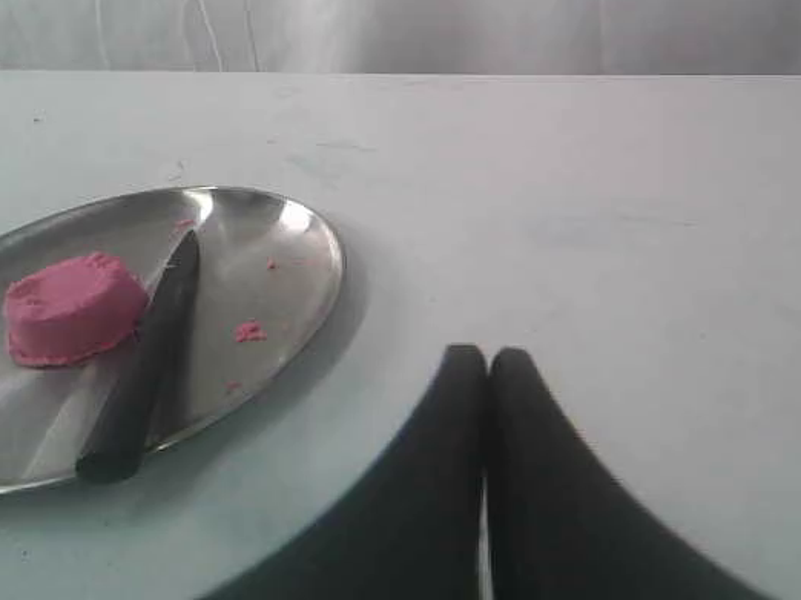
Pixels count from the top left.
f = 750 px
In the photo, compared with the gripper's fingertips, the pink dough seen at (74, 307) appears higher.
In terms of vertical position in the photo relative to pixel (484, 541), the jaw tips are further up.
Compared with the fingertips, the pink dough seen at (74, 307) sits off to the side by 21.8 cm to the left.
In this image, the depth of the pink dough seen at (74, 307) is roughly 41.2 cm.
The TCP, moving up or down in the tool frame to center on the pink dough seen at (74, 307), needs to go 12.8 cm down.
